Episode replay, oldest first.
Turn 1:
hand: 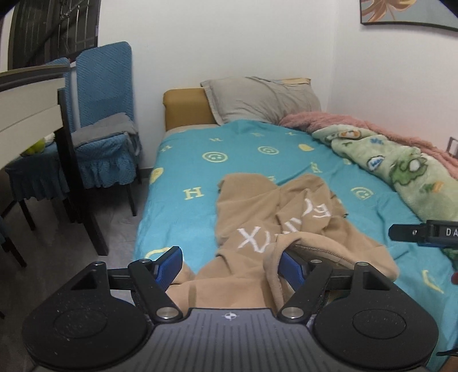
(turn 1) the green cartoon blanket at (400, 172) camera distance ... 21.1 inches
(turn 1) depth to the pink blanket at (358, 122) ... 32.2 inches
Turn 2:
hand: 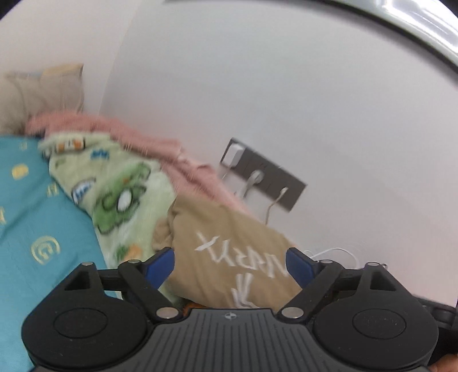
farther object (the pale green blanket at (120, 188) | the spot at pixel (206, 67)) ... the spot at pixel (206, 67)
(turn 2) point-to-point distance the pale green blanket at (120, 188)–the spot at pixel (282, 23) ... 25.3 inches
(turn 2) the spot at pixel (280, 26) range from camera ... 18.3 inches
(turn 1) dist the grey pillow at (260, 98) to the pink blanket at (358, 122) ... 20.0 inches
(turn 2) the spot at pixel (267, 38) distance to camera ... 19.5 inches
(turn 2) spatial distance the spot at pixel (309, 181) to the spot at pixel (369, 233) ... 8.2 inches
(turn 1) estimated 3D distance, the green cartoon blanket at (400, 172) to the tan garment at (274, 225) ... 21.5 inches
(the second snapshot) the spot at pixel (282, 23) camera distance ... 18.0 inches
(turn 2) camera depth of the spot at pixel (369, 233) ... 18.0 inches
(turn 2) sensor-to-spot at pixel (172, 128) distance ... 29.9 inches
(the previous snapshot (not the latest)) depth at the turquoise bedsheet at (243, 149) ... 28.9 inches
